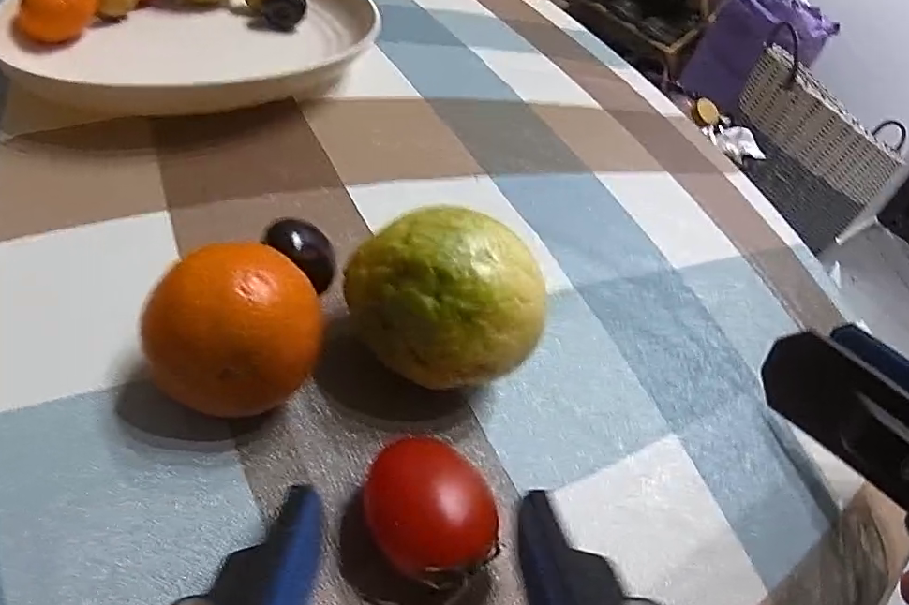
To grasp the red fruit at pixel (430, 509), the gripper must open about three centimetres.
In this photo, of the red fruit at pixel (430, 509) and the beige plate, the more distant one is the beige plate.
The picture puts the orange at pixel (232, 322) at a depth of thirteen centimetres.
